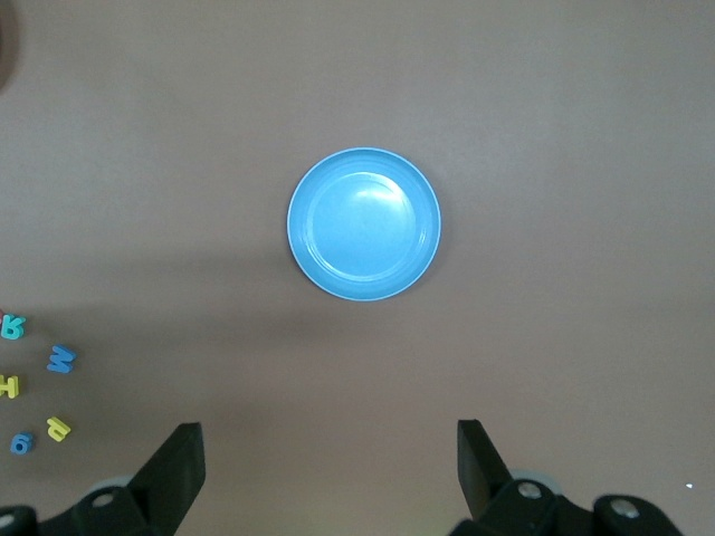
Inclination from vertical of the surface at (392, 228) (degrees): 90 deg
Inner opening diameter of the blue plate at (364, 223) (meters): 0.185 meters
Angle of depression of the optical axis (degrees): 81 deg
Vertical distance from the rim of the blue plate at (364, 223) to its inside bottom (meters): 0.018 meters
